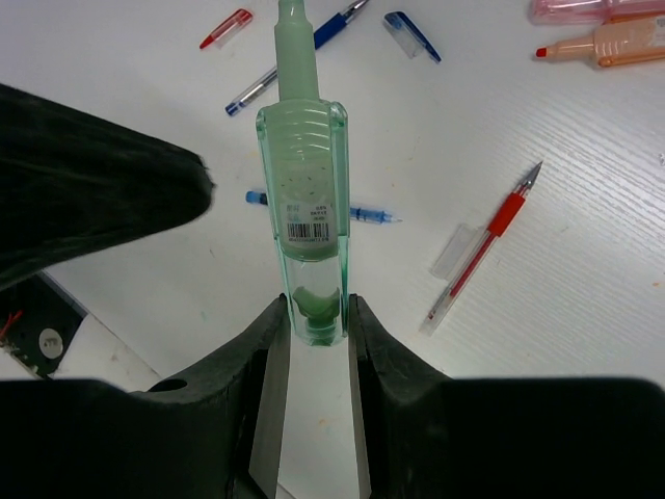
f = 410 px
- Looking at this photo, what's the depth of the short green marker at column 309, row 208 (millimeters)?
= 124
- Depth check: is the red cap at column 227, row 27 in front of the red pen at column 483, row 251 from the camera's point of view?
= No.
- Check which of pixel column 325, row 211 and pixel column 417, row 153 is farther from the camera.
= pixel column 417, row 153
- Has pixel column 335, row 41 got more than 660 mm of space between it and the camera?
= No.
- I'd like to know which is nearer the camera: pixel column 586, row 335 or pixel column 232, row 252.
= pixel column 586, row 335
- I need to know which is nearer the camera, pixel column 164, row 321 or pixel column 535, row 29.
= pixel column 535, row 29
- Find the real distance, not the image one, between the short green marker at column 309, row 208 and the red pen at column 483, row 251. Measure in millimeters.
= 184
